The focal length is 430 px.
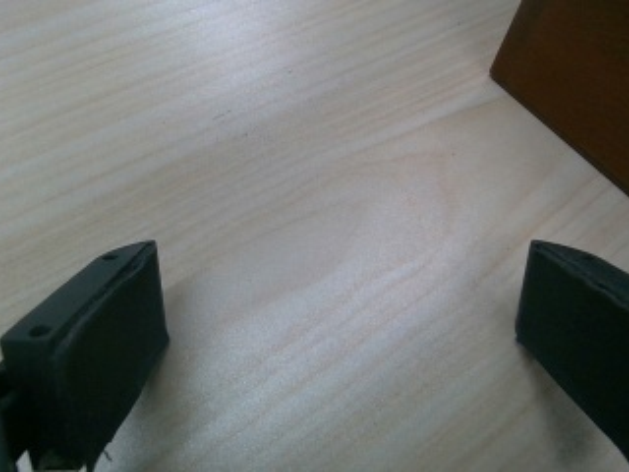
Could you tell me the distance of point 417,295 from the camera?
11.7 cm

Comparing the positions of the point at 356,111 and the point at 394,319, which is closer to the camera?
the point at 394,319

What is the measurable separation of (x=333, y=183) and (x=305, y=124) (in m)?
0.024

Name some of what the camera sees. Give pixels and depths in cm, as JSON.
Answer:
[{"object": "box wall", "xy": [628, 109], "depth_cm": 12.5}]

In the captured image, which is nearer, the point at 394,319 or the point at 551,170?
the point at 394,319

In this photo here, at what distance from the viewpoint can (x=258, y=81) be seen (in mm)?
146

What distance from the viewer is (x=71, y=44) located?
149mm

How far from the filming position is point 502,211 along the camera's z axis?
13.1cm

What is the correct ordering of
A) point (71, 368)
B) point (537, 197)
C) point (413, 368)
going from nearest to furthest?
point (71, 368) < point (413, 368) < point (537, 197)

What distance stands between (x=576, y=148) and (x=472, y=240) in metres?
0.052

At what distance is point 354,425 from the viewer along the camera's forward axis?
0.333 feet

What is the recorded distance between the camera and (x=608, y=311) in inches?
2.88

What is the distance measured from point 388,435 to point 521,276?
0.059 metres

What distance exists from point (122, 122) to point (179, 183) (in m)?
0.030

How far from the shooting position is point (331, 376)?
0.106 metres

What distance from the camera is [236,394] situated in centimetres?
10.2

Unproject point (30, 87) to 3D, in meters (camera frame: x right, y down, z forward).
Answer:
(-0.095, -0.050, 0.139)

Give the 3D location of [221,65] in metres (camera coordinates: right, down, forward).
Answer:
(-0.032, -0.059, 0.146)
